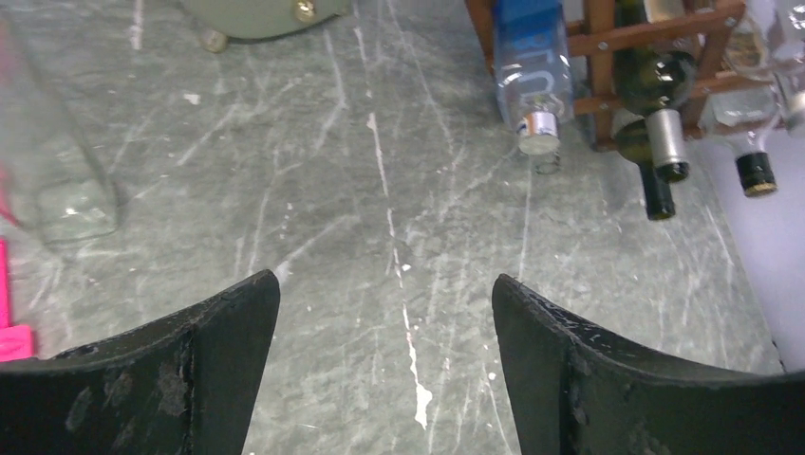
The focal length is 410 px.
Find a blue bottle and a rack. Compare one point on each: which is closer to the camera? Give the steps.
Blue bottle: pixel (532, 61), depth ≈ 33.7 cm
Rack: pixel (596, 38), depth ≈ 39.6 cm
Compare the depths: 33.7 < 39.6
Answer: blue bottle
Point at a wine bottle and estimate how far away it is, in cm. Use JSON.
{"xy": [655, 66], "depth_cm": 40.6}
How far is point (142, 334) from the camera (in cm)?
8.6
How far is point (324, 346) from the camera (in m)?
0.363
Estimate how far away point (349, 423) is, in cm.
35.2
